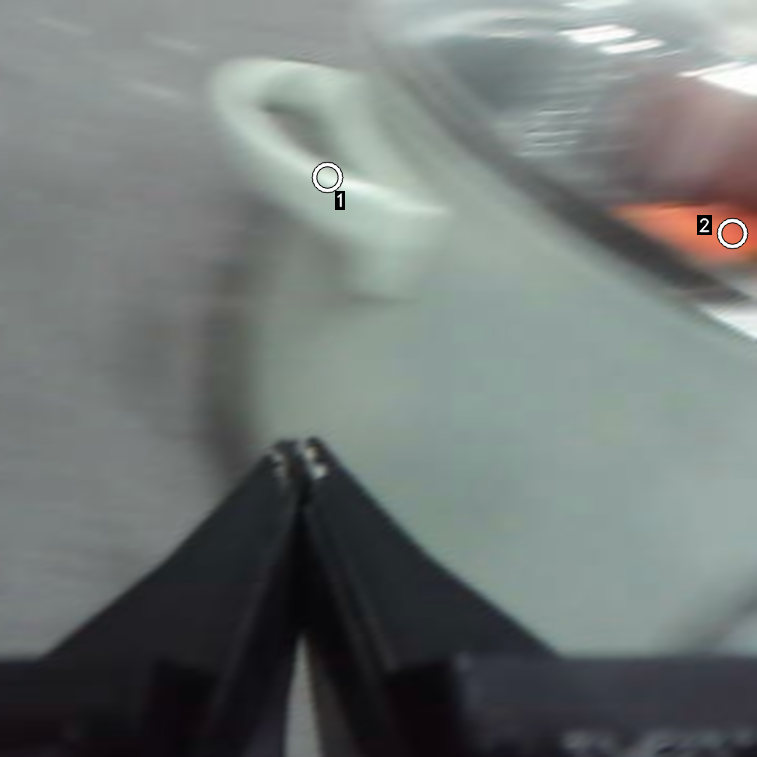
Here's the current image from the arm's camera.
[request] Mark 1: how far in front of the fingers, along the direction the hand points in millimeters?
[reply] 83 millimeters
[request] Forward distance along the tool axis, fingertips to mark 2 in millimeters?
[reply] 152 millimeters
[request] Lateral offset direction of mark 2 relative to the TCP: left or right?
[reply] right
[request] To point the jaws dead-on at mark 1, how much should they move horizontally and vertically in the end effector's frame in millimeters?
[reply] 6 millimeters right and 19 millimeters up
